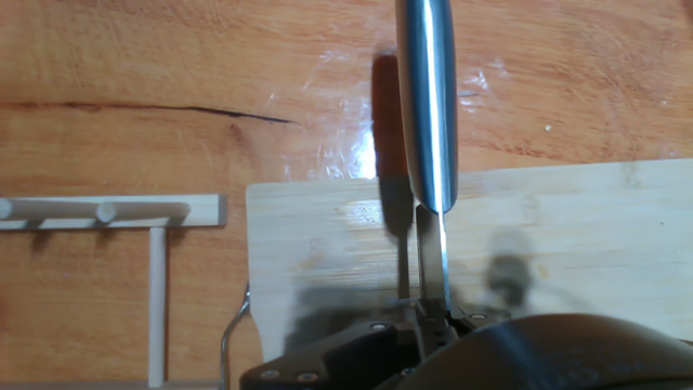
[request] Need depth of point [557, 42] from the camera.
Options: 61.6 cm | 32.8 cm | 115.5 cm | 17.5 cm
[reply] 32.8 cm
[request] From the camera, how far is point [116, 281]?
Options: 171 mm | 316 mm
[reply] 316 mm
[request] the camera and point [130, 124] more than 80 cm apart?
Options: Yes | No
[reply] No
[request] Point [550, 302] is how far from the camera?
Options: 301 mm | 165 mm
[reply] 301 mm
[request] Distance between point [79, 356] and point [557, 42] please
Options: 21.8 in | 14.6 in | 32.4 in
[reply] 14.6 in
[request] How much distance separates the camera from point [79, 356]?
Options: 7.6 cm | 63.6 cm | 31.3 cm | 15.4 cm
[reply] 31.3 cm
